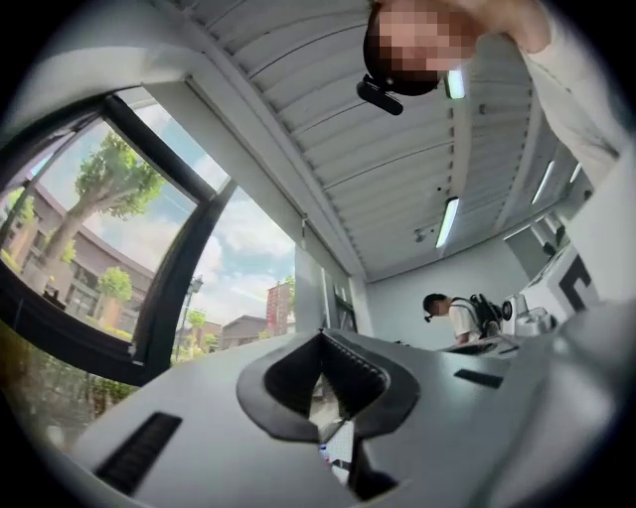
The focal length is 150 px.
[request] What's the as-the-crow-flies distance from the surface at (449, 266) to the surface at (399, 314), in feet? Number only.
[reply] 5.5
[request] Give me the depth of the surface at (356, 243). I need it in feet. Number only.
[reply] 8.8
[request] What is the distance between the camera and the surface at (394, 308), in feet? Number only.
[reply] 9.9
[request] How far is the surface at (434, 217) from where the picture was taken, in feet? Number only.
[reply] 7.3
